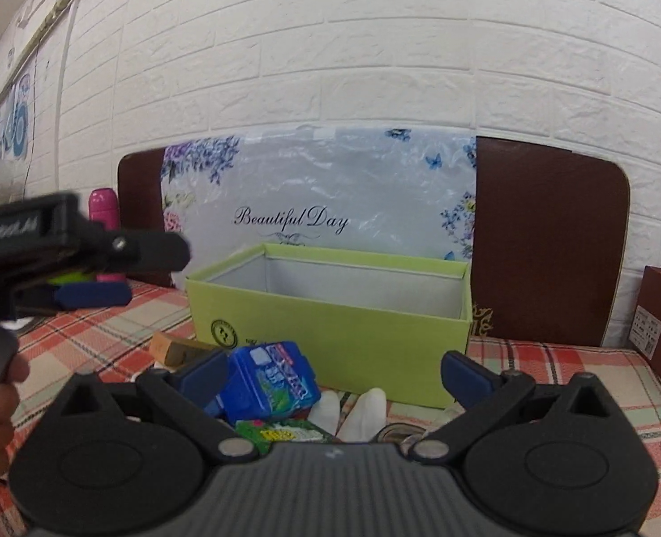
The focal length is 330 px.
closer to camera (the spot at (225, 173) vs the spot at (119, 195))	the spot at (225, 173)
the spot at (433, 325) camera depth	24.1 centimeters
depth at the spot at (534, 336)	36.8 centimeters
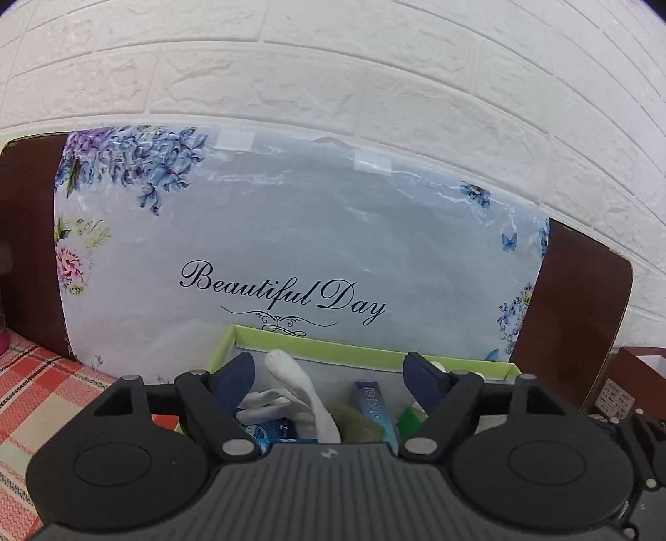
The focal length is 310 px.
closer to camera (the spot at (316, 490) vs the spot at (367, 55))	the spot at (316, 490)
the spot at (437, 85) camera depth	22.6 centimeters
depth at the spot at (366, 189)	23.0 centimeters
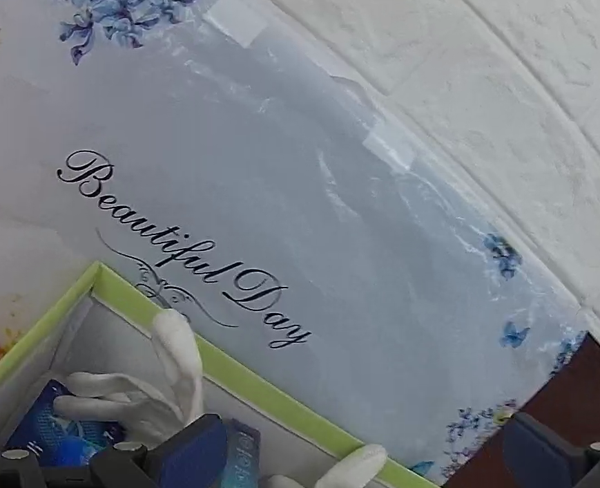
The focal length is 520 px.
the spot at (202, 100) camera depth	26.1 centimeters
depth at the spot at (152, 223)	28.0 centimeters
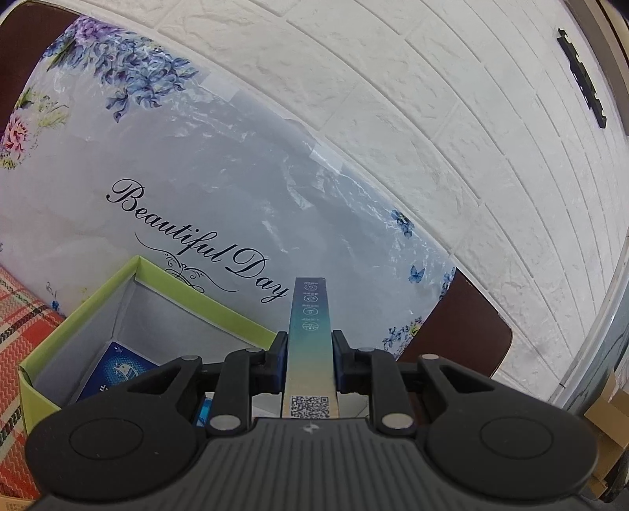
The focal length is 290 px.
the spot at (341, 353) camera depth	11.1 centimeters
depth at the spot at (61, 212)	18.2 centimeters
